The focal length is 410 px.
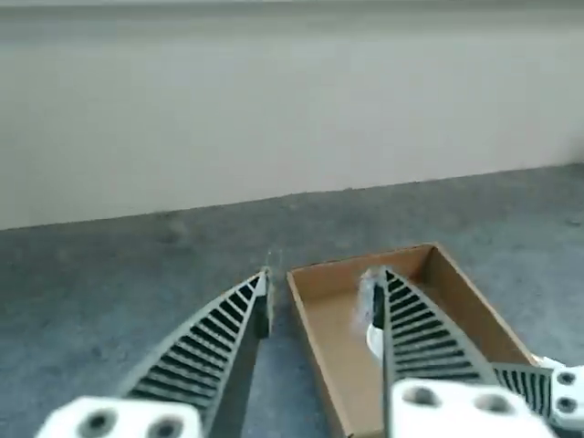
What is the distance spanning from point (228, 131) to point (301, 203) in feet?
0.395

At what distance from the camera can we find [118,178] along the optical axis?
0.465 m

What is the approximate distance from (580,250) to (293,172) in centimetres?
32.8

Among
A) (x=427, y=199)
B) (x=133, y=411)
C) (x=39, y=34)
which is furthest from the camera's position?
(x=427, y=199)

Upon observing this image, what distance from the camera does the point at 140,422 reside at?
0.235 ft

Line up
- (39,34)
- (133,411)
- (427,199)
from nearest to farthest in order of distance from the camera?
(133,411) → (39,34) → (427,199)

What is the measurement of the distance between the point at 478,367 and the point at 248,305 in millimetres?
58

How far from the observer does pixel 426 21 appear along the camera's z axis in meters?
0.445

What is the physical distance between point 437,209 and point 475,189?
7.3 centimetres

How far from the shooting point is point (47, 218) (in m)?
0.473

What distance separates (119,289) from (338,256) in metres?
0.217

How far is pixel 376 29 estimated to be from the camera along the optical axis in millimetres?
436

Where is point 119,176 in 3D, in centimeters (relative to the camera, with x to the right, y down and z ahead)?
(-19.3, -4.7, 46.4)

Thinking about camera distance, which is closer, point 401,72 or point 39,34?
point 39,34

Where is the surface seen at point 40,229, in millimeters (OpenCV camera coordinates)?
(-279, 12, 461)

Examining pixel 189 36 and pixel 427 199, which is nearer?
pixel 189 36

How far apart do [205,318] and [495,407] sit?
0.222 ft

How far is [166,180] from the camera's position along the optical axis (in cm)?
48.2

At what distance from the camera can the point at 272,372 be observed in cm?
32.6

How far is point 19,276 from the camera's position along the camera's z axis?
405 millimetres

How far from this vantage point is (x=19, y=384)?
0.317 m

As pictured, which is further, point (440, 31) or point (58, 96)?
point (440, 31)

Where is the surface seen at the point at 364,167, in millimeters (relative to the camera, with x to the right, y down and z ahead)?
(97, -67, 544)
